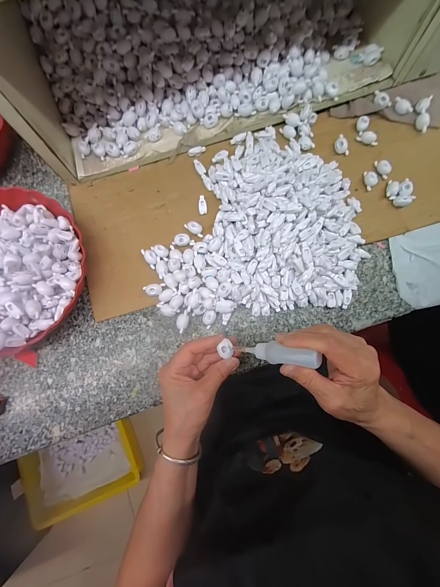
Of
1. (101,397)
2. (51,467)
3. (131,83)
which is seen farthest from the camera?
(51,467)

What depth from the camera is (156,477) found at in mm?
268

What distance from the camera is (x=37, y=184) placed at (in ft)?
1.357

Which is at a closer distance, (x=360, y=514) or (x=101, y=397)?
(x=360, y=514)

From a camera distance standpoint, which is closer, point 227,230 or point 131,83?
point 227,230

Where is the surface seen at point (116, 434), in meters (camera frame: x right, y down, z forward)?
(-0.430, 0.589, 1.001)

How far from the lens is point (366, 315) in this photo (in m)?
0.366

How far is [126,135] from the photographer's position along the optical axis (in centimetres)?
39.7

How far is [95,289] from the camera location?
1.231ft

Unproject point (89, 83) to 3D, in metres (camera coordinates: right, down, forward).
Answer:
(-0.202, -0.325, 0.372)

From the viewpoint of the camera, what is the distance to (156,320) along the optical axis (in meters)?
0.369

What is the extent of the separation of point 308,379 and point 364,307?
0.687 feet

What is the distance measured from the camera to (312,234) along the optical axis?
1.124ft

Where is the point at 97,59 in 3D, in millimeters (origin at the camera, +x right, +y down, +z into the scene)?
(-187, -356, 367)

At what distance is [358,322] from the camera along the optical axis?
0.363m

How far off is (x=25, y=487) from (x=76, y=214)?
114.4cm

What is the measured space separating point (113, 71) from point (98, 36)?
47mm

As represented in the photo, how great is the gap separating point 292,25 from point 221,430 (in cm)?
66.4

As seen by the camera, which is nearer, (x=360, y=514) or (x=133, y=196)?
(x=360, y=514)

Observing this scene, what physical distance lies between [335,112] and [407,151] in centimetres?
14.0

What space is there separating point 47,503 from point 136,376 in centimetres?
105.5

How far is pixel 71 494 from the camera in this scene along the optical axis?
953mm

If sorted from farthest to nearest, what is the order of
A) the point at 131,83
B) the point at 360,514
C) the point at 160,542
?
the point at 131,83, the point at 160,542, the point at 360,514
